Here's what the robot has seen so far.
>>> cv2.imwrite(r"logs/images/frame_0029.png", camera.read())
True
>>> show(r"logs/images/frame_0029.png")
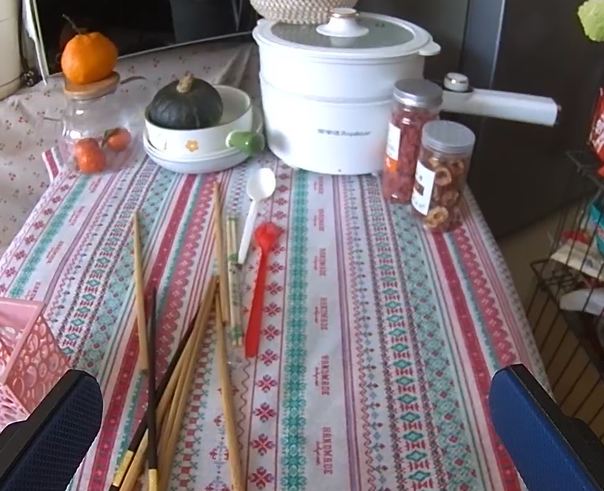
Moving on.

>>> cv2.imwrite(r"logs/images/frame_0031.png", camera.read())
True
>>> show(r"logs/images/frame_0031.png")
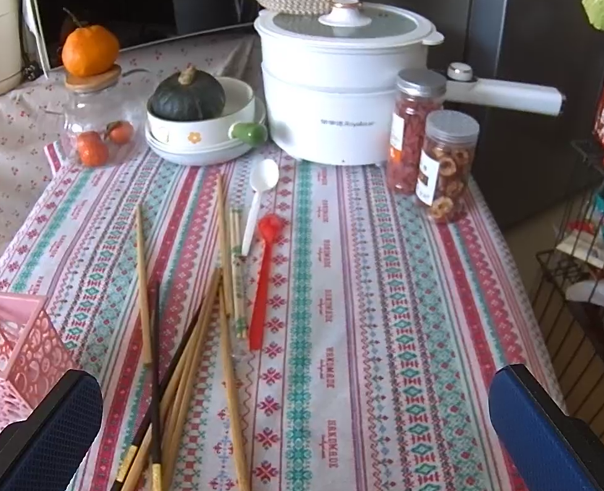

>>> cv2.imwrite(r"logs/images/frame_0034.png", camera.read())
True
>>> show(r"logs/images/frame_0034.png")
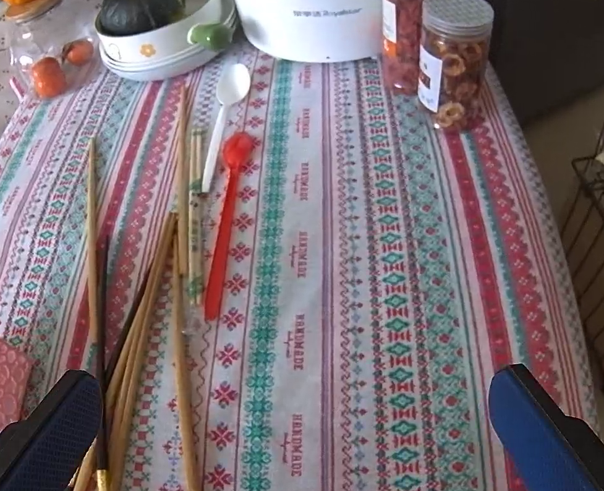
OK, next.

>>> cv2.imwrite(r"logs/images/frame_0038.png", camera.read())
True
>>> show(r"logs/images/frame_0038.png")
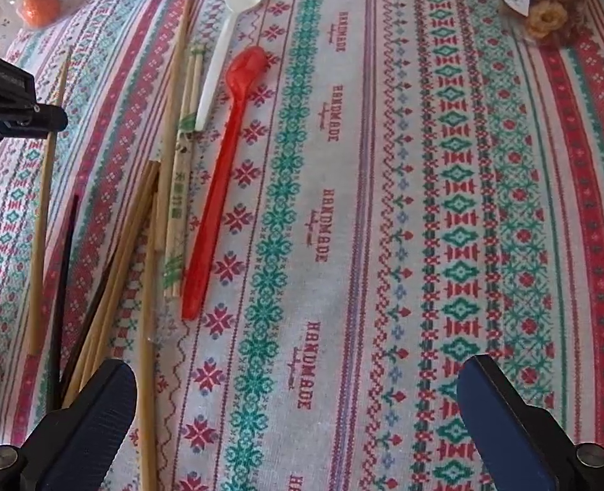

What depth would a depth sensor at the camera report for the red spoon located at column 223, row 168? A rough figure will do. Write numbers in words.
Twenty-six centimetres
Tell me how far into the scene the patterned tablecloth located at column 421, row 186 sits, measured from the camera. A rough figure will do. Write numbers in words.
Twenty-three centimetres
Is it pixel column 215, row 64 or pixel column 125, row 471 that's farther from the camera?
Pixel column 215, row 64
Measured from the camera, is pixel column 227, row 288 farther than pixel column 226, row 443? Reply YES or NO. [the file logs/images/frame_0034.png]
YES
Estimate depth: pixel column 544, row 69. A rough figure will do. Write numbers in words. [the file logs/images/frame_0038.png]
Twenty-four centimetres
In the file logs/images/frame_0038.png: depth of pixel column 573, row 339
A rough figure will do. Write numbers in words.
Seventeen centimetres
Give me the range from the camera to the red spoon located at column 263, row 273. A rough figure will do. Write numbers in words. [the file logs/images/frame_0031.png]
Forty-six centimetres
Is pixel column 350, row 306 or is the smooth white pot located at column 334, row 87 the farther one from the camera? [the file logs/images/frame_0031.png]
The smooth white pot located at column 334, row 87
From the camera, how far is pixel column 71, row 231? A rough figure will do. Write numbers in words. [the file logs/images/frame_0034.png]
Thirty-nine centimetres
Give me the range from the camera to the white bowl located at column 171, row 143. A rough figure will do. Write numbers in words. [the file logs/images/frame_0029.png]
Fifty-seven centimetres
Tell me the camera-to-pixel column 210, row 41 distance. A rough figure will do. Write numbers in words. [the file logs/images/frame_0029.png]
Seventy-five centimetres
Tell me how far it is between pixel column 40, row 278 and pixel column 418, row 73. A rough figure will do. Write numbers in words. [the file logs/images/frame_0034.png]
Forty centimetres
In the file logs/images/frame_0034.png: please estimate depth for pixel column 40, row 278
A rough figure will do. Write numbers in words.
Thirty-six centimetres
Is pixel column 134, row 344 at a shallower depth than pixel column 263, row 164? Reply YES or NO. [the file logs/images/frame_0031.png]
YES
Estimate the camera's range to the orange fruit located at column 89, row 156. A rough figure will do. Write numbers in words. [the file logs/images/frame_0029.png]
Sixty-one centimetres
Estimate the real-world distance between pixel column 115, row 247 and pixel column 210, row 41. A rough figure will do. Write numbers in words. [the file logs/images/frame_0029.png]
Forty-five centimetres
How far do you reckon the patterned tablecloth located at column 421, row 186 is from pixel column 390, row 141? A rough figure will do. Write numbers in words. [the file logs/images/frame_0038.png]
Three centimetres
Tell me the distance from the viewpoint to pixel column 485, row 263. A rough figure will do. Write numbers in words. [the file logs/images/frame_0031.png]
Forty-seven centimetres
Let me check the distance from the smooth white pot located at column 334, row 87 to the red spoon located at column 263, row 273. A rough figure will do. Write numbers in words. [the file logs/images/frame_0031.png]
Twenty-three centimetres
